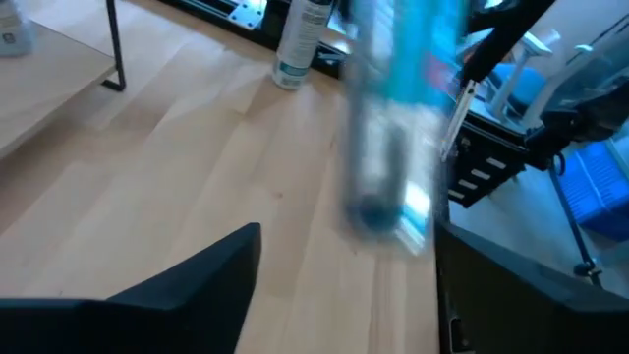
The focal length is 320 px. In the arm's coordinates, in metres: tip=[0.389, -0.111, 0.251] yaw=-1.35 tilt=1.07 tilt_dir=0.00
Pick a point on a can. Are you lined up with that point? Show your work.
Can: pixel (393, 117)
Spot straight below the gripper: below the picture
Error right in the picture ~ 0.021 m
Error up in the picture ~ 0.059 m
Picture right, in the arm's axes = (cos(yaw), sin(yaw)) = (cos(-1.35), sin(-1.35)) = (0.219, -0.976)
Picture up, in the arm's axes = (-sin(yaw), cos(yaw)) = (0.976, 0.219)
Move = error right * picture right + error up * picture up = 0.021 * (0.219, -0.976) + 0.059 * (0.976, 0.219) = (0.062, -0.008) m
Goal = tip + move = (0.389, -0.111) + (0.062, -0.008) = (0.451, -0.119) m
Distance to move = sqrt(0.062**2 + (-0.008)**2) = 0.063 m
Lined up (within 0.02 m)? 0.063 >= 0.02, so no
